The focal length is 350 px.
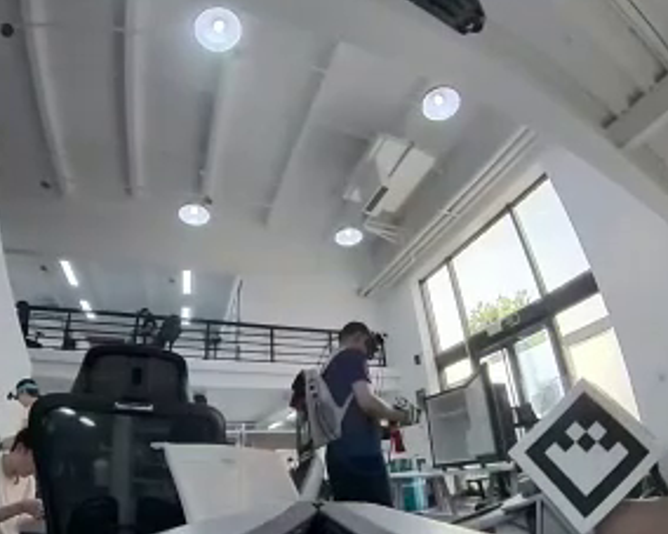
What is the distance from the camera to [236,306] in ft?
22.594

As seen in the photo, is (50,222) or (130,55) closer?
(130,55)

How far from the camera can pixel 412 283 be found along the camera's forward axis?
7.201 meters

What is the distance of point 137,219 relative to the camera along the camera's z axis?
252.59 inches

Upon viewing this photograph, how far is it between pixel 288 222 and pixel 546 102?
6.286 meters

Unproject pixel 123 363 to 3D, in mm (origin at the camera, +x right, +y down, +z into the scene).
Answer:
(-559, 242, 828)

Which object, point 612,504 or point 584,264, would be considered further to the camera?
point 584,264

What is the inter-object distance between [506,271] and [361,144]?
324.0cm

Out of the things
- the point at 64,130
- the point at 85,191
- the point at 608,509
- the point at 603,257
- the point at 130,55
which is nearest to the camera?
the point at 608,509

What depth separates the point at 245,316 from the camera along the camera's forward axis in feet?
22.544

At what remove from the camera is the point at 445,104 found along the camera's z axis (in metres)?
4.640

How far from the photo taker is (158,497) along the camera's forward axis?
76.8 cm

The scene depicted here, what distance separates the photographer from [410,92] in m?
5.309

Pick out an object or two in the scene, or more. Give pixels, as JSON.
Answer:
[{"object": "railed balcony", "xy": [142, 335]}]

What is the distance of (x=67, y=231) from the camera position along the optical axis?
5689 millimetres

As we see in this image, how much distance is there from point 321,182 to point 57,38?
4.909 meters

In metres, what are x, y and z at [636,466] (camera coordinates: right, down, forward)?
(0.165, 0.100, 0.138)

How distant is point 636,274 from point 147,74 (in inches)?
278.07
